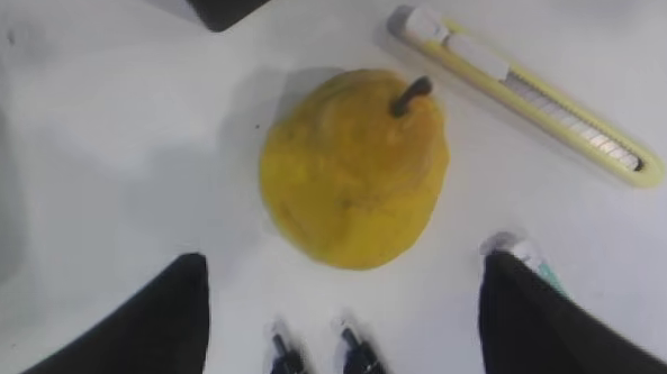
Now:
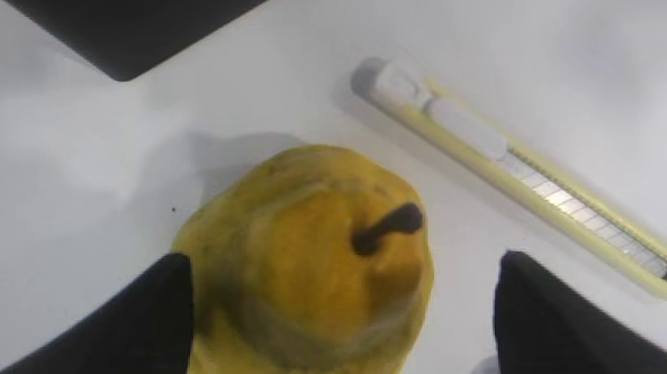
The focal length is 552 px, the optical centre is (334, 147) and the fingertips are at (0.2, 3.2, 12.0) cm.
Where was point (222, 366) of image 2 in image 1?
[303, 206]
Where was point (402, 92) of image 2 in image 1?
[426, 31]
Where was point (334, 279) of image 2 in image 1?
[378, 132]
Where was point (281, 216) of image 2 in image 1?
[341, 101]
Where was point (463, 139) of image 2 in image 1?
[474, 65]
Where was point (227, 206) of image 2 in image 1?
[302, 107]
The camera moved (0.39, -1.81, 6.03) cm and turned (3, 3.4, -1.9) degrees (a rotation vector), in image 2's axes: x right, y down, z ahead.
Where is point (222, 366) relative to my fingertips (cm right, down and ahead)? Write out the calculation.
In image 1: (303, 206)
Lens distortion: small
With the camera's turn undone = (303, 206) rotated by (-3, -3.4, 1.9) degrees = (267, 234)
Disparity in y = 234 − 366 = -132 px
Pixels from centre = 234 − 147 = 87 px
Depth = (focal length × move down − pixels from centre × move ahead) / disparity = (552 × (-1.81) − 87 × 6.03) / (-132) = (-999.12 − 524.61) / (-132) = -1523.73 / (-132) = 11.5 cm
Right of the camera = (x − centre x) × depth / focal length = (222 − 334) × 11.5 / 552 = -2.3 cm
Down from the camera = (y − centre y) × depth / focal length = (366 − 147) × 11.5 / 552 = 4.6 cm
From the fingertips = (right, down, depth) − fingertips = (-2.3, 4.6, 11.5) − (0.2, 3.2, 12.0) = (-2.5, 1.4, -0.5) cm
Between the fingers? maybe
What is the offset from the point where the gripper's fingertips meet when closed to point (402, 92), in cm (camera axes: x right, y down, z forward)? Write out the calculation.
In image 1: (426, 31)
Lens distortion: small
With the camera's turn undone = (426, 31) rotated by (-3, -3.4, 1.9) degrees = (395, 64)
Disparity in y = 64 − 92 = -28 px
Pixels from centre = 64 − 147 = -83 px
Depth = (focal length × move down − pixels from centre × move ahead) / disparity = (552 × (-1.81) − (-83) × 6.03) / (-28) = (-999.12 − (-500.49)) / (-28) = -498.63 / (-28) = 17.8 cm
Right of the camera = (x − centre x) × depth / focal length = (402 − 334) × 17.8 / 552 = 2.2 cm
Down from the camera = (y − centre y) × depth / focal length = (92 − 147) × 17.8 / 552 = -1.8 cm
From the fingertips = (right, down, depth) − fingertips = (2.2, -1.8, 17.8) − (0.2, 3.2, 12.0) = (2.0, -5.0, 5.8) cm
Between the fingers? no
